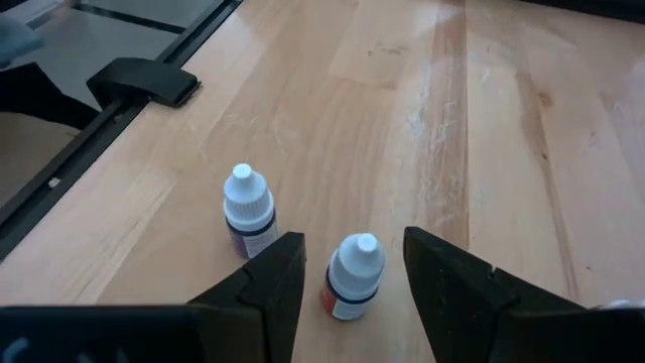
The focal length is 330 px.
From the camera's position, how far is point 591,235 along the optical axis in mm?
157

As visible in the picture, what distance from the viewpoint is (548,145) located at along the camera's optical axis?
0.19 meters

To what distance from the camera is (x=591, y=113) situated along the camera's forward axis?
0.706 feet

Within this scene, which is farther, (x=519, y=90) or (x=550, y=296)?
(x=519, y=90)

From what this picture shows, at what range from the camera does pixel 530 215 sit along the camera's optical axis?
0.529 feet

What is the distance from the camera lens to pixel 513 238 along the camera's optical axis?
15.2cm

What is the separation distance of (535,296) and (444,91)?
18.1 cm

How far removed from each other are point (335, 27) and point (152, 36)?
176.8 cm

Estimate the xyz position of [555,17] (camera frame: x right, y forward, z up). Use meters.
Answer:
(0.211, 0.295, 0.151)

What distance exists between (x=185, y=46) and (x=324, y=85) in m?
0.10

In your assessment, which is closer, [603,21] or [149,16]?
[603,21]

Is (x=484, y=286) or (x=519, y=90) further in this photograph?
(x=519, y=90)

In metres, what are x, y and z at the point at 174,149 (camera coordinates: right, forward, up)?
(-0.078, 0.169, 0.017)

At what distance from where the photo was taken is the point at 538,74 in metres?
0.24

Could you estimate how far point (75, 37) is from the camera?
1.60 meters

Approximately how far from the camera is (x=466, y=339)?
70 millimetres

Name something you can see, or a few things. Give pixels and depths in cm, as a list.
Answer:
- red bottle (353, 276): 9.7 cm

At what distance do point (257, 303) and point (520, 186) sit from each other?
0.536 feet
